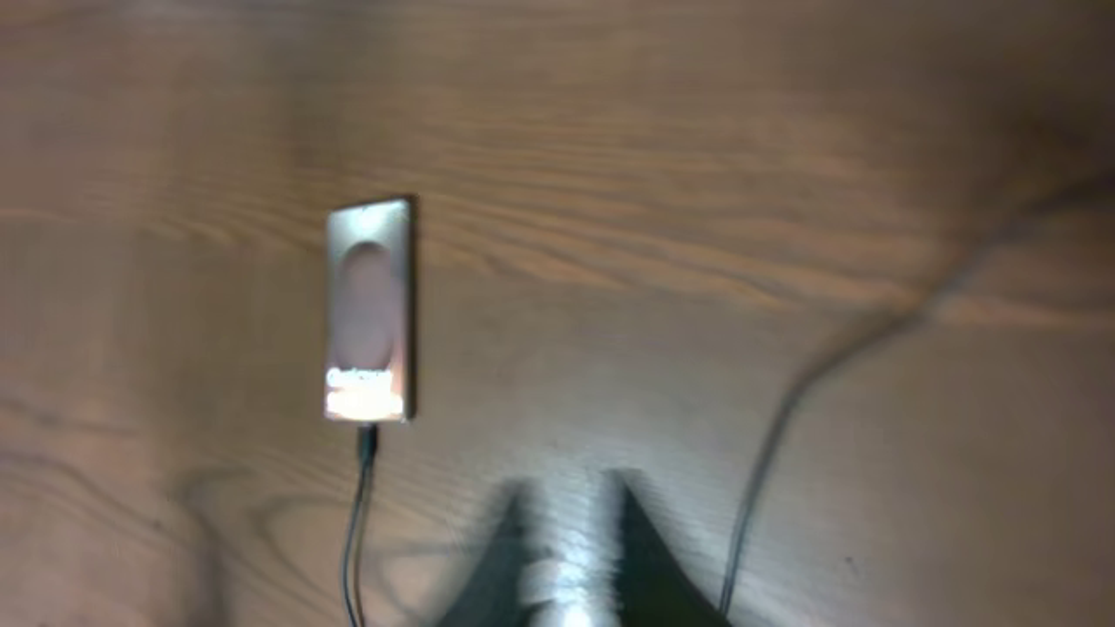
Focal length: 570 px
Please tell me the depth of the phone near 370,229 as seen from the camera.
16.5 inches

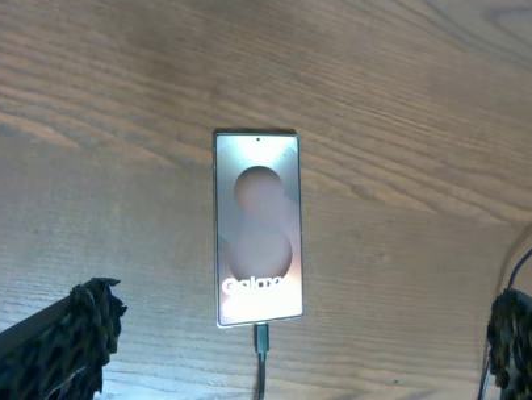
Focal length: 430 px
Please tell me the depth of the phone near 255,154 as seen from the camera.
14.8 inches

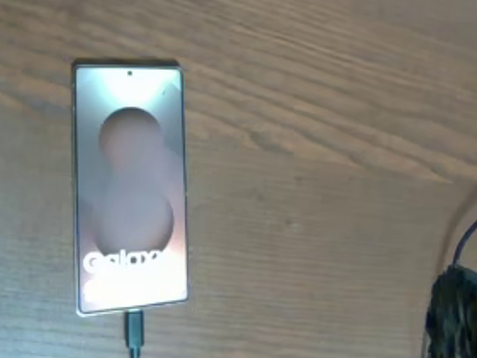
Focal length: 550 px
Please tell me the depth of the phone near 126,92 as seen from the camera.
14.8 inches

